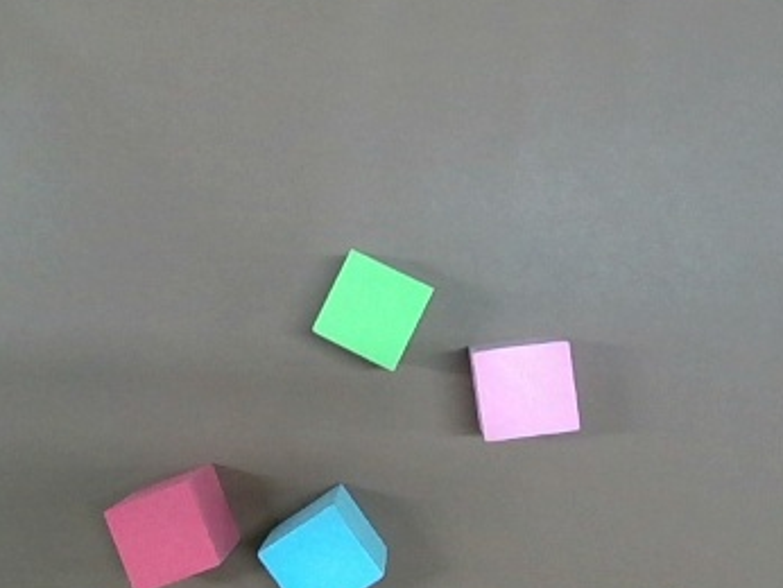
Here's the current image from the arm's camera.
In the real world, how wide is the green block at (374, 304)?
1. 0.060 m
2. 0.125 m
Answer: 1
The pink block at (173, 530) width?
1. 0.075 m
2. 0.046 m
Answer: 1
